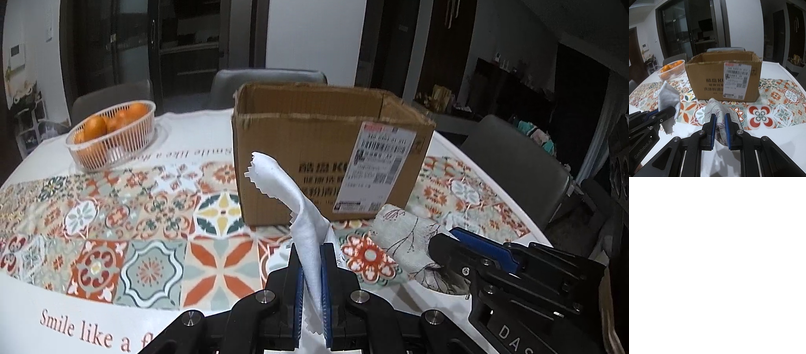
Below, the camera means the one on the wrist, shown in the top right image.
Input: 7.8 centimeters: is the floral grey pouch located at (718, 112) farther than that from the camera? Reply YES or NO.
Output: YES.
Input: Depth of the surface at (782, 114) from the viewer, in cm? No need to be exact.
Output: 21
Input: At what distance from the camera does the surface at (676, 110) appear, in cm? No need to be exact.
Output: 13
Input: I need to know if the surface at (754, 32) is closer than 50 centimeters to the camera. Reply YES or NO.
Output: NO.
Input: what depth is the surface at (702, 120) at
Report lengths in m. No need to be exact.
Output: 0.25
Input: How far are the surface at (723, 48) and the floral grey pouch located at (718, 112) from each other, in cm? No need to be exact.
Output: 69
